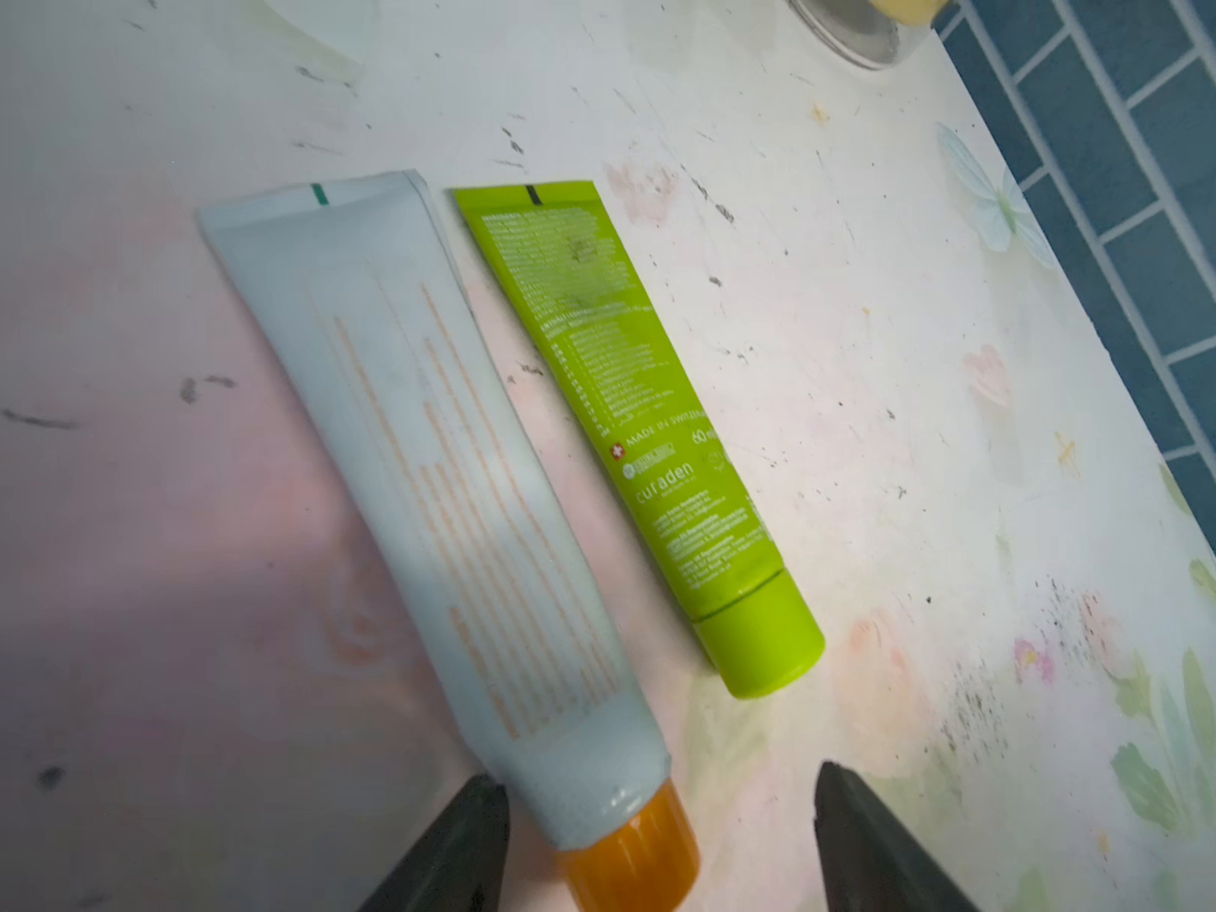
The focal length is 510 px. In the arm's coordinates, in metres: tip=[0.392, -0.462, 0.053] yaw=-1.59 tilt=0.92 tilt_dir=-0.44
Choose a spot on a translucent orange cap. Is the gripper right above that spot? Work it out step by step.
Translucent orange cap: at (631, 852)
Going straight down, the gripper lands at: (637, 756)
Gap right in the picture ~ -0.003 m
Gap up in the picture ~ -0.015 m
Picture right, in the arm's axes = (cos(yaw), sin(yaw)) = (cos(-1.59), sin(-1.59)) = (-0.019, -1.000)
Picture up, in the arm's axes = (-sin(yaw), cos(yaw)) = (1.000, -0.019)
Move = gap right * picture right + gap up * picture up = -0.003 * (-0.019, -1.000) + (-0.015) * (1.000, -0.019) = (-0.015, 0.003) m
New position = tip + move = (0.392, -0.462) + (-0.015, 0.003) = (0.377, -0.459) m
Length of the move = sqrt((-0.015)**2 + 0.003**2) = 0.015 m
Lined up (within 0.02 m)? 0.015 < 0.02, so yes
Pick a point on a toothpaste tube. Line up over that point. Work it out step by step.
Toothpaste tube: at (452, 490)
Going straight down, the gripper lands at: (637, 756)
Gap right in the picture ~ -0.042 m
Gap up in the picture ~ 0.050 m
Picture right, in the arm's axes = (cos(yaw), sin(yaw)) = (cos(-1.59), sin(-1.59)) = (-0.019, -1.000)
Picture up, in the arm's axes = (-sin(yaw), cos(yaw)) = (1.000, -0.019)
Move = gap right * picture right + gap up * picture up = -0.042 * (-0.019, -1.000) + 0.050 * (1.000, -0.019) = (0.051, 0.041) m
New position = tip + move = (0.392, -0.462) + (0.051, 0.041) = (0.443, -0.421) m
Length of the move = sqrt(0.051**2 + 0.041**2) = 0.065 m
Lined up already (within 0.02 m)? 0.065 >= 0.02, so no
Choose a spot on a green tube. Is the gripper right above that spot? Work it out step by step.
Green tube: at (635, 442)
Going straight down, the gripper lands at: (637, 756)
Gap right in the picture ~ 0.002 m
Gap up in the picture ~ 0.069 m
Picture right, in the arm's axes = (cos(yaw), sin(yaw)) = (cos(-1.59), sin(-1.59)) = (-0.019, -1.000)
Picture up, in the arm's axes = (-sin(yaw), cos(yaw)) = (1.000, -0.019)
Move = gap right * picture right + gap up * picture up = 0.002 * (-0.019, -1.000) + 0.069 * (1.000, -0.019) = (0.069, -0.003) m
New position = tip + move = (0.392, -0.462) + (0.069, -0.003) = (0.461, -0.465) m
Length of the move = sqrt(0.069**2 + (-0.003)**2) = 0.069 m
Lined up (within 0.02 m)? 0.069 >= 0.02, so no
